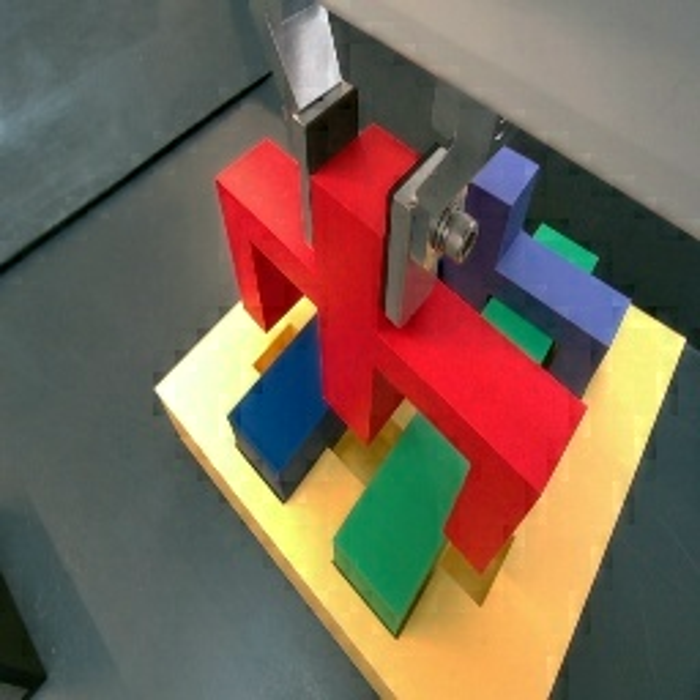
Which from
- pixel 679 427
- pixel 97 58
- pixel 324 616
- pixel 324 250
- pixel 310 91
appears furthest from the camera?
pixel 97 58

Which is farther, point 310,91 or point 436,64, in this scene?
point 310,91

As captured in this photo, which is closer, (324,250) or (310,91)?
(310,91)

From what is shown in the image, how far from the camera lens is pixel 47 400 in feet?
1.043

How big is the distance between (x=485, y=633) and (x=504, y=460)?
97mm

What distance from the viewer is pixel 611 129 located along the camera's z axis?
2.44 inches

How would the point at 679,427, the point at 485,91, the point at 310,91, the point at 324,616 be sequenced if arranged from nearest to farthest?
the point at 485,91 < the point at 310,91 < the point at 324,616 < the point at 679,427

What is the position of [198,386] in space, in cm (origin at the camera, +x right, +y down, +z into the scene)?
(-8.6, 1.7, 25.4)

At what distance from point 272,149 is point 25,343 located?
0.916ft

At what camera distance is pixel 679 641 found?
23.4cm

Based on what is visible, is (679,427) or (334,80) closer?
(334,80)

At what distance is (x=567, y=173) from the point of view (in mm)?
338

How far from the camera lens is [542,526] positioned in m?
0.211

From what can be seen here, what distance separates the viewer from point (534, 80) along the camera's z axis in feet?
0.218

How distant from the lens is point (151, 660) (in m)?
0.238

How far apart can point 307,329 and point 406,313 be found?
0.110 meters

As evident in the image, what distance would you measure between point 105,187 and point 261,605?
0.342 m

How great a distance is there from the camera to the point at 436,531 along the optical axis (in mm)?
185

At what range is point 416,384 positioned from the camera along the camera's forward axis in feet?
0.469

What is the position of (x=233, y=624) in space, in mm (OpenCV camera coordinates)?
(-63, 120, 245)

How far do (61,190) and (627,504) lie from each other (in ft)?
1.643

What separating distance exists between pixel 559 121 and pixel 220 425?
0.697 feet

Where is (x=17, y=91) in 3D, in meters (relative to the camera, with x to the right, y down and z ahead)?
(-0.297, -0.177, 0.387)
